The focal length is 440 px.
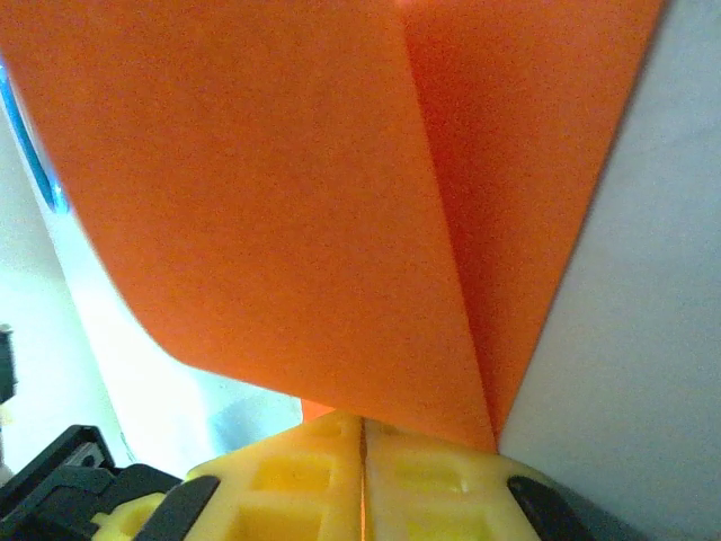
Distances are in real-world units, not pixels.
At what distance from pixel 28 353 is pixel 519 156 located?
720 millimetres

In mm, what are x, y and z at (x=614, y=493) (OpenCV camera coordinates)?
(33, 29, 56)

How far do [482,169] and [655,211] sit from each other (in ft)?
0.067

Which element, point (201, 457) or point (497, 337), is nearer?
point (497, 337)

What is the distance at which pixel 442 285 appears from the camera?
6.4cm

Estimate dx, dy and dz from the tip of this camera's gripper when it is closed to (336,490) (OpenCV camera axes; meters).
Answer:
(-0.004, -0.004, -0.034)

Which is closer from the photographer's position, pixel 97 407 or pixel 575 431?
pixel 575 431

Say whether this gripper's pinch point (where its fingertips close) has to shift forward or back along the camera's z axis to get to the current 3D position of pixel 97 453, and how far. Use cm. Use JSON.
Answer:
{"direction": "forward", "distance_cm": 7.2}

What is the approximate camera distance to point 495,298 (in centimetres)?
6.1

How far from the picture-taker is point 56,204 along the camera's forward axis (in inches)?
13.77

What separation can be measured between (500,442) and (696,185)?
4.6cm

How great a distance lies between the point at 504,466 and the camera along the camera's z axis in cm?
6.6

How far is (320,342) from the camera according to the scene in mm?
73

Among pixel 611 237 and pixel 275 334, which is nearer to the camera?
pixel 611 237

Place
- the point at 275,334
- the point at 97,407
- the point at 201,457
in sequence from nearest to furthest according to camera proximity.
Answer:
the point at 275,334, the point at 201,457, the point at 97,407

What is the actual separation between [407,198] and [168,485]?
135mm

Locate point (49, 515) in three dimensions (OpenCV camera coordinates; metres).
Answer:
(-0.092, 0.073, 0.131)

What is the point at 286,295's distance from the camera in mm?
71

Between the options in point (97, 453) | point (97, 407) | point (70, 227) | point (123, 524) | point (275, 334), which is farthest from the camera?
point (97, 407)

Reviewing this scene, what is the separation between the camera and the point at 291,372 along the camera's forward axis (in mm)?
78

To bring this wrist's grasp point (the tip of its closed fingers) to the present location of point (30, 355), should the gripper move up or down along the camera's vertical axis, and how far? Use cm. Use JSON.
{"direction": "down", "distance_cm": 8.1}

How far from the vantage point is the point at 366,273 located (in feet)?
0.216

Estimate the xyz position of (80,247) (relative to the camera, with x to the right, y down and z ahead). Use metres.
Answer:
(-0.241, -0.020, 0.381)

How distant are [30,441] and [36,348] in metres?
0.126

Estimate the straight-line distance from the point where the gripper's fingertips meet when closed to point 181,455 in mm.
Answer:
267

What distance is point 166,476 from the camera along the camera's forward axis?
0.147 m

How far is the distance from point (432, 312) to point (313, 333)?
0.77 inches
